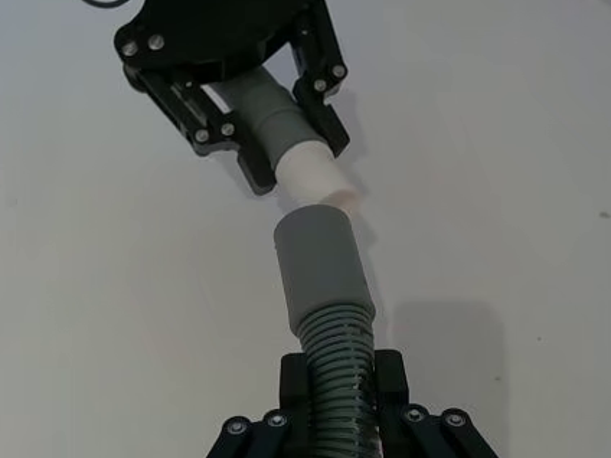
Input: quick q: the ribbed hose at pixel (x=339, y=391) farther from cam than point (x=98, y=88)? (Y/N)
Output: N
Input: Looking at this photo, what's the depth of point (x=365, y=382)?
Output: I'd estimate 0.156 m.
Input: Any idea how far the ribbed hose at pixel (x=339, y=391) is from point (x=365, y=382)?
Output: About 0.008 m, straight-line.
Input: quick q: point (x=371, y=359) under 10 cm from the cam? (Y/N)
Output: N
